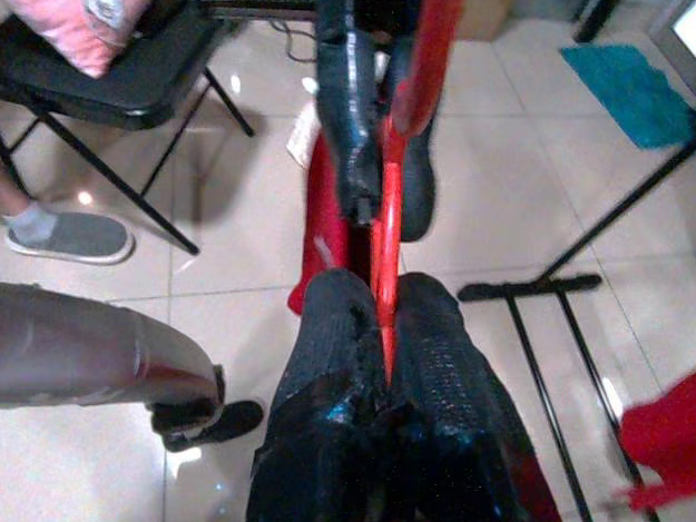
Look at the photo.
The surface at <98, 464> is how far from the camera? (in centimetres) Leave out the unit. 78.1
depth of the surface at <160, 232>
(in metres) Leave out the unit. 1.017
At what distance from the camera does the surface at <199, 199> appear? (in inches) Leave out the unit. 42.0
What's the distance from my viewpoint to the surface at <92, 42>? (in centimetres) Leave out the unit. 77.0
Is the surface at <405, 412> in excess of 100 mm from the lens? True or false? false
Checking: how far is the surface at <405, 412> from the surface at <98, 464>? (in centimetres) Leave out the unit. 90.9
